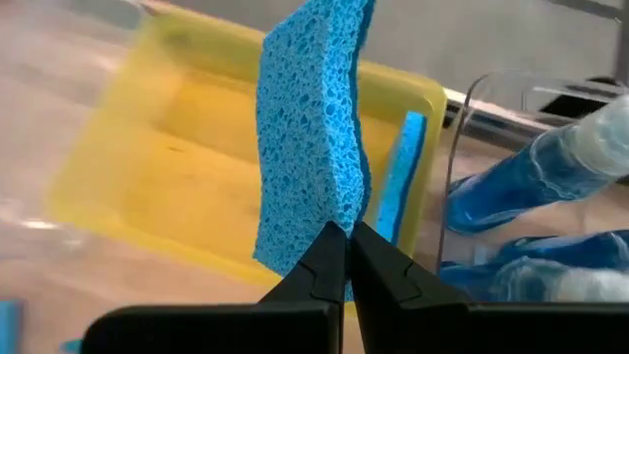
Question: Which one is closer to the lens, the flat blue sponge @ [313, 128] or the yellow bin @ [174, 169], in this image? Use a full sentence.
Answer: When the flat blue sponge @ [313, 128] and the yellow bin @ [174, 169] are compared by distance to the camera, the closer is the flat blue sponge.

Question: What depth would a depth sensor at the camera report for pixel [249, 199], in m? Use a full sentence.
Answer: The depth of pixel [249, 199] is 0.29 metres.

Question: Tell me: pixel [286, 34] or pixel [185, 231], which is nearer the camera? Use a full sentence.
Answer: Comparing how far pixel [286, 34] and pixel [185, 231] are from the camera, the nearer is pixel [286, 34].

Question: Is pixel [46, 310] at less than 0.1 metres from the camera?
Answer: nope

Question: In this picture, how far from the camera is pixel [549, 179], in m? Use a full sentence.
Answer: As far as I can tell, pixel [549, 179] is 0.16 metres from the camera.

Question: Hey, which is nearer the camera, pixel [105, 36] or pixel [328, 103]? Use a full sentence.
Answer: In the comparison between pixel [105, 36] and pixel [328, 103], the closer to the camera is pixel [328, 103].

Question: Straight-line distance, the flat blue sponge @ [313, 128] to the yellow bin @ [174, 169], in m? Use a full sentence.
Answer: The distance from the flat blue sponge @ [313, 128] to the yellow bin @ [174, 169] is 0.23 metres.

